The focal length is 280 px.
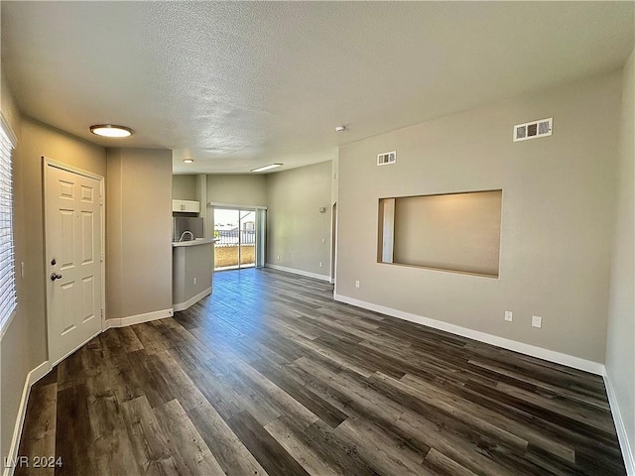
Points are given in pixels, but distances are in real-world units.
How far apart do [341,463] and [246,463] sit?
1.92 feet

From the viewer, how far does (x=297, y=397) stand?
2.37 m

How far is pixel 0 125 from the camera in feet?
5.82

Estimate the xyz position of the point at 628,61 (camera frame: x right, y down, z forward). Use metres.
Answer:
(2.52, -1.43, 2.27)

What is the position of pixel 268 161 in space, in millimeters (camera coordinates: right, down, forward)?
(-1088, -1704, 6191)

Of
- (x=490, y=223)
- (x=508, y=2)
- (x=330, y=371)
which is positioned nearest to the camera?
(x=508, y=2)

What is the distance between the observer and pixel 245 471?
5.44ft

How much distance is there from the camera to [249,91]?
8.70 feet

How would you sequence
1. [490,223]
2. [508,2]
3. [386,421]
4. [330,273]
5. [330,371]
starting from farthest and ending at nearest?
[330,273]
[490,223]
[330,371]
[386,421]
[508,2]

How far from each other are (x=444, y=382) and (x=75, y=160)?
469 cm

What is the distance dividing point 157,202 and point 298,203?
4.39m

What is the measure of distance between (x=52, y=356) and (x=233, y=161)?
430 centimetres

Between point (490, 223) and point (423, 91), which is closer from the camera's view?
point (423, 91)

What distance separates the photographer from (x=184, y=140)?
3947 millimetres

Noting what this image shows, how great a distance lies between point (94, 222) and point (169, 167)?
127 cm

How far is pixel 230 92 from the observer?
266cm

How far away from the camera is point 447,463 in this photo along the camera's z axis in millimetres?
1718

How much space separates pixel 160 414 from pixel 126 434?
0.79ft

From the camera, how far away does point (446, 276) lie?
3756 mm

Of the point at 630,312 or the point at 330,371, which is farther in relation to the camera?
the point at 330,371

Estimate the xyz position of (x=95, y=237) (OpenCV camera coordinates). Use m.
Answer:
(-2.90, -0.01, 3.65)

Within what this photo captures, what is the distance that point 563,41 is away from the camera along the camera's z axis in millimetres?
2035

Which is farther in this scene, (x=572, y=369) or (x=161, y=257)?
(x=161, y=257)
